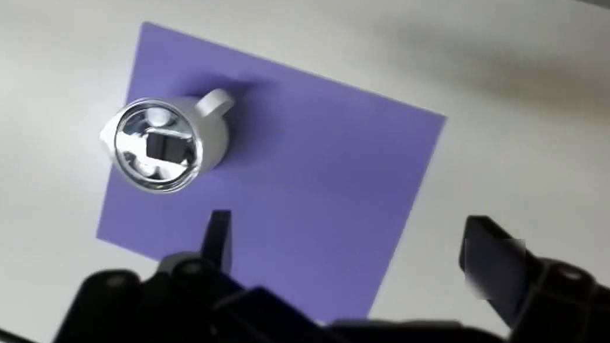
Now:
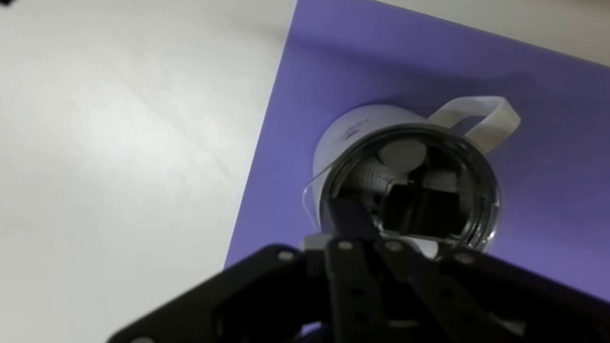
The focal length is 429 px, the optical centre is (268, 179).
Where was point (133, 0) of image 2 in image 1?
[48, 26]
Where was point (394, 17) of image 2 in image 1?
[199, 41]
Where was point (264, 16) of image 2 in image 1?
[123, 38]
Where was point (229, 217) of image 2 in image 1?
[105, 165]
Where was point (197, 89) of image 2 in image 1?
[85, 81]
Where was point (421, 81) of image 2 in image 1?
[217, 81]
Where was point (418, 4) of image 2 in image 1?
[213, 34]
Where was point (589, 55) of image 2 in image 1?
[315, 69]
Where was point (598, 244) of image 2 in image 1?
[335, 194]
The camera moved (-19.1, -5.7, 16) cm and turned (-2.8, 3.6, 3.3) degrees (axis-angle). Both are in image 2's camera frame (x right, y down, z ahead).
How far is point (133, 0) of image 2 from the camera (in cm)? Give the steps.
Match in image 1: (48, 26)
Lens distortion: small
With the camera's turn undone = (48, 26) rotated by (2.8, -3.6, -3.3) degrees = (-1, 10)
Parallax in x = -1 − 133 = -134 px
Pixels from centre = -1 − 268 = -269 px
Depth = (focal length × move right − pixels from centre × move ahead) ÷ parallax = (429 × (-19.1) − (-269) × 16) ÷ (-134) = (-8193.9 − (-4304)) ÷ (-134) = -3889.9 ÷ (-134) = 29.0 cm
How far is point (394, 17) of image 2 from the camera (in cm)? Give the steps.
Match in image 1: (199, 41)
Lens distortion: small
With the camera's turn undone = (199, 41) rotated by (2.8, -3.6, -3.3) degrees = (161, 21)
Parallax in x = 161 − 394 = -233 px
Pixels from centre = 161 − 268 = -107 px
Depth = (focal length × move right − pixels from centre × move ahead) ÷ parallax = (429 × (-19.1) − (-107) × 16) ÷ (-233) = (-8193.9 − (-1712)) ÷ (-233) = -6481.9 ÷ (-233) = 27.8 cm
